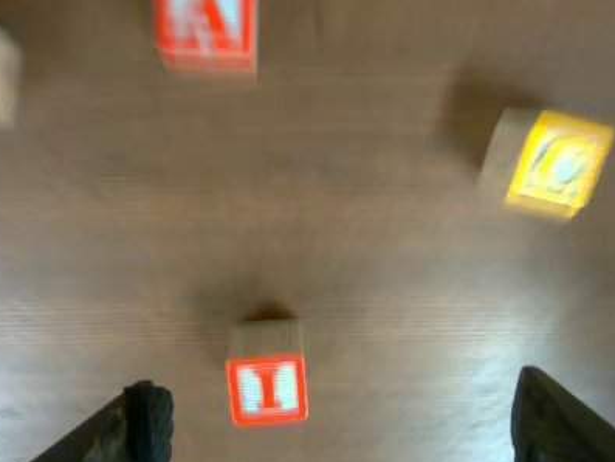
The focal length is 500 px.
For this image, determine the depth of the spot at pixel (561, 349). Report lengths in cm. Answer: Its depth is about 23.2 cm.
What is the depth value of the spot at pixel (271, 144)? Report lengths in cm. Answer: Estimated at 20.0 cm.
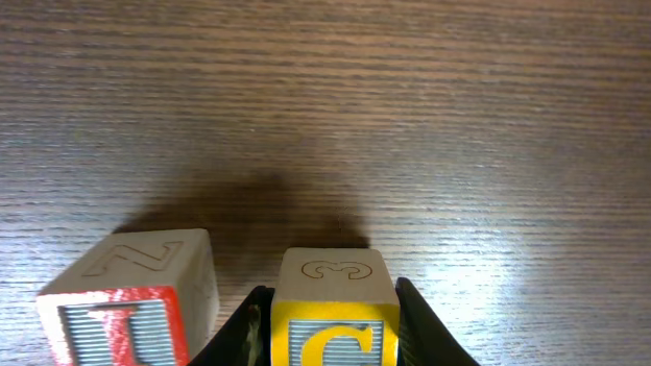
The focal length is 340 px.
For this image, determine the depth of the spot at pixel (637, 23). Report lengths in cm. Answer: Its depth is about 9.6 cm.
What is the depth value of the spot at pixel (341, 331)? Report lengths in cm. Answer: Estimated at 7.6 cm.
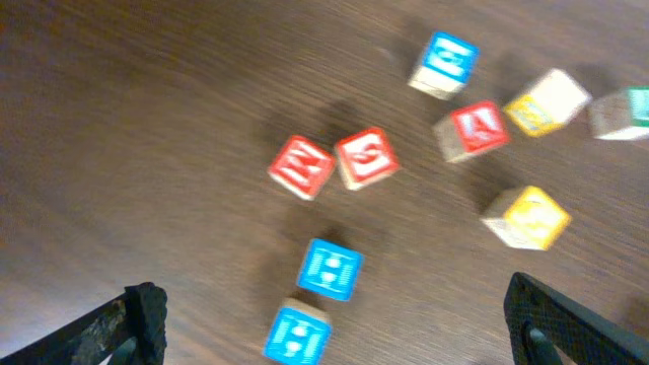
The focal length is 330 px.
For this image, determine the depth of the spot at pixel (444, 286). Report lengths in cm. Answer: Its depth is about 23.2 cm.
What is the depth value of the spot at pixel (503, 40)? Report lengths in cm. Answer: Estimated at 26.5 cm.
